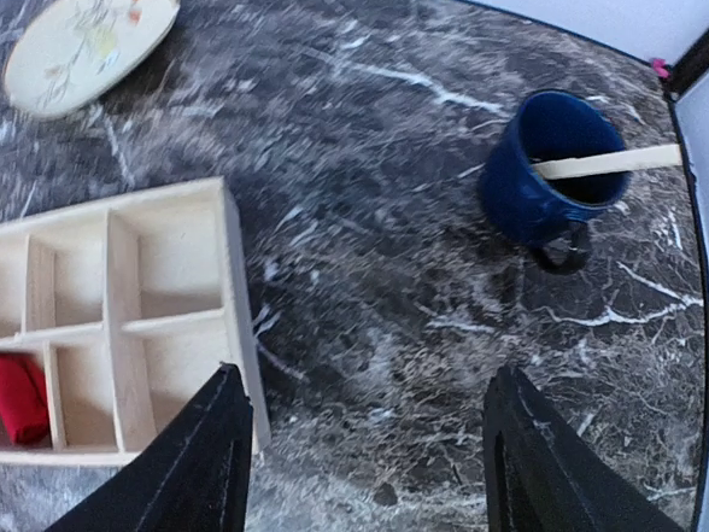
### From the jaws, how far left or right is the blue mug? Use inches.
Right 4.1 inches

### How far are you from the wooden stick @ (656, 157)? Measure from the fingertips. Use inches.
Around 9.6 inches

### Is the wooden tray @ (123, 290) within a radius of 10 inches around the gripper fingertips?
Yes

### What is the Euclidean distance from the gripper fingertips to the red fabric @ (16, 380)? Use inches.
Around 10.8 inches

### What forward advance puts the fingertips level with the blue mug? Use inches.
Around 6.6 inches

